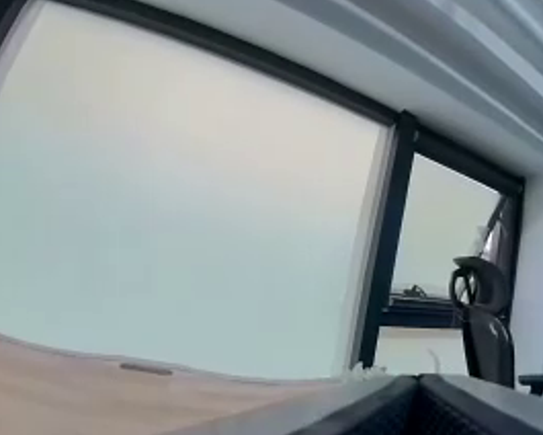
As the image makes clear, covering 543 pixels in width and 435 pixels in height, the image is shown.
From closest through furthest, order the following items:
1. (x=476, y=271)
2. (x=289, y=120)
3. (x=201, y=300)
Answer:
(x=476, y=271) → (x=201, y=300) → (x=289, y=120)

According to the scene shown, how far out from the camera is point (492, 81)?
1.073m

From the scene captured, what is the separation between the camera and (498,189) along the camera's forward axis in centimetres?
142.1

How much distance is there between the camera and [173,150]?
3.846ft

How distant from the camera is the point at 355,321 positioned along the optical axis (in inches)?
47.46

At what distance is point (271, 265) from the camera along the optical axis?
1.210 meters

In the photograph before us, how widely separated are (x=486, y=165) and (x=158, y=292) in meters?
1.618

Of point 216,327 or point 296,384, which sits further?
point 216,327

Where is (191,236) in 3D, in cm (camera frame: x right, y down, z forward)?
(-27.9, 6.6, 116.3)

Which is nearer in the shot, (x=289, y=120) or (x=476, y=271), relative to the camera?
(x=476, y=271)

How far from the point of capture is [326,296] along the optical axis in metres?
1.246

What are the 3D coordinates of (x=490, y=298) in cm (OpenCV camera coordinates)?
(55.6, 22.2, 65.4)

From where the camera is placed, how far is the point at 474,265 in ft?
2.348

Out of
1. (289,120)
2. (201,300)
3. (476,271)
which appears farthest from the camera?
(289,120)

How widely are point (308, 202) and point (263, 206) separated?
0.584 ft

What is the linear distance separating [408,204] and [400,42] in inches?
28.84

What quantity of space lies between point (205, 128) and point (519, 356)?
1835mm

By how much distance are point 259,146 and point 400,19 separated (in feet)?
2.383

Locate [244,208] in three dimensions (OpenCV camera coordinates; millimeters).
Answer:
(-97, -34, 1208)

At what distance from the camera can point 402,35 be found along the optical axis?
101.8 cm

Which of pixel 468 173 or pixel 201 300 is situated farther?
pixel 468 173

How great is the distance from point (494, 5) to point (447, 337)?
4.887 ft

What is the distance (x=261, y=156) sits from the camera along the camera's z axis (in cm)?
123.4
